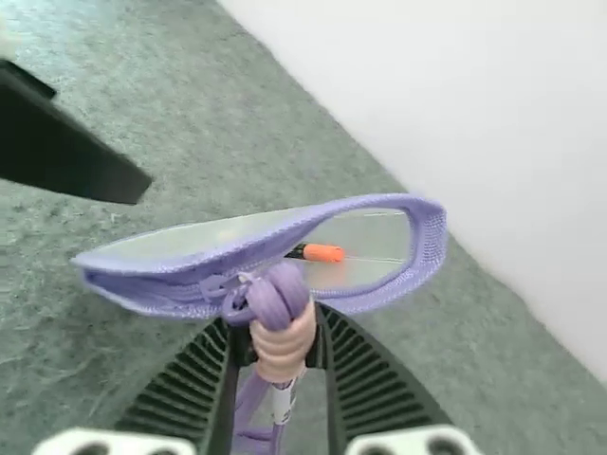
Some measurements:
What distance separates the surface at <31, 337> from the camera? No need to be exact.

Its depth is about 26 centimetres.

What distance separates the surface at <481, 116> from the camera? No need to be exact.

Its depth is about 43 centimetres.

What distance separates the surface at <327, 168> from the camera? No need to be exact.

Its depth is about 47 centimetres.

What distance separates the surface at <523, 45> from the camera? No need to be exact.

Its depth is about 38 centimetres.

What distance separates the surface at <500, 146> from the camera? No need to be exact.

Its depth is about 43 centimetres.

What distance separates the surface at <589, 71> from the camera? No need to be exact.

Its depth is about 36 centimetres.

